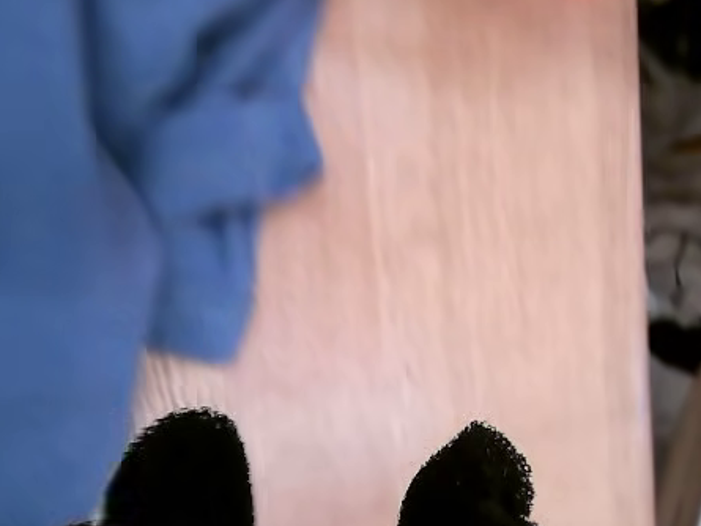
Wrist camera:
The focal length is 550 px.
Question: pixel <43, 477> vs pixel <547, 440>, which is further away
Answer: pixel <547, 440>

Question: In this picture, how far from the camera is pixel <95, 93>, in m? Round it. Leave out the unit.
Answer: 0.16

Question: From the camera, how far is pixel <24, 281>, in m? Round it. Leave out the unit.
Answer: 0.16

Question: Quick check: how far is pixel <624, 66> from pixel <547, 48>, in m? Round it. Leave out the unit.
Answer: 0.06

